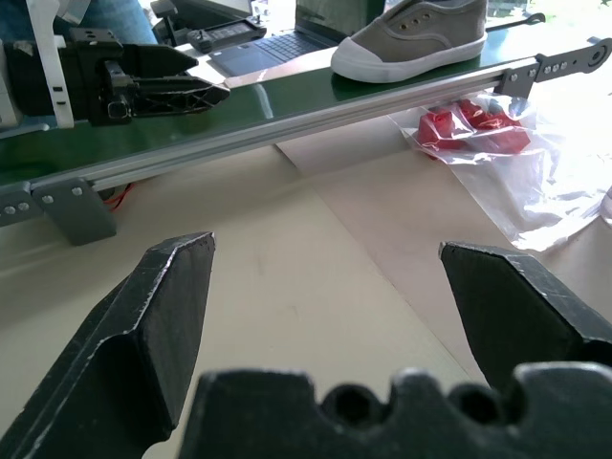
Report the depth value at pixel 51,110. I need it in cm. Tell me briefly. Pixel 51,110 has a depth from the camera of 27.3 cm.
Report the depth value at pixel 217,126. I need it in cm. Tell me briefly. Pixel 217,126 has a depth from the camera of 32.8 cm.
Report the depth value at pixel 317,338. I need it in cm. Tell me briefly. Pixel 317,338 has a depth from the camera of 25.3 cm.
